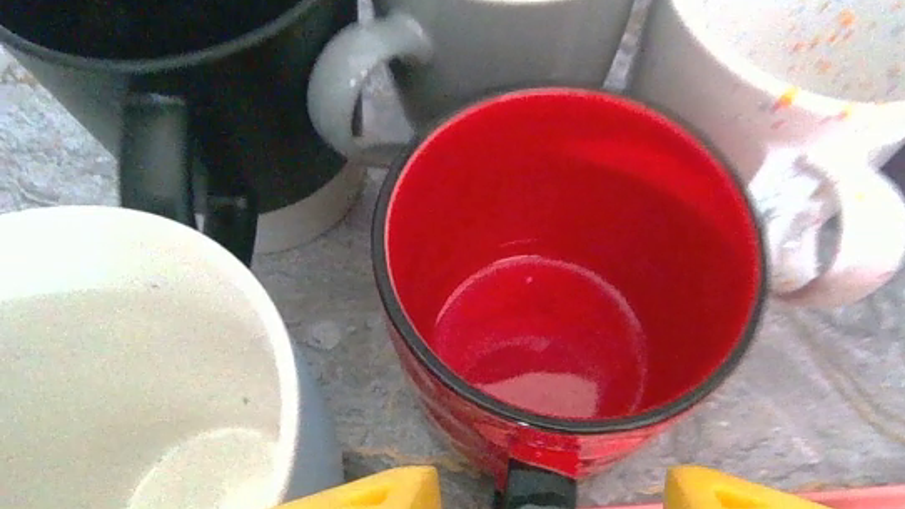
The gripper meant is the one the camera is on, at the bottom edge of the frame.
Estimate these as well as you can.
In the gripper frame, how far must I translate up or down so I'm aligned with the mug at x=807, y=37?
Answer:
4.3 cm up
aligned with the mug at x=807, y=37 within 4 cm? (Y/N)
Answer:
N
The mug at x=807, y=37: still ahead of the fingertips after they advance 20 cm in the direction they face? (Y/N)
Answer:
N
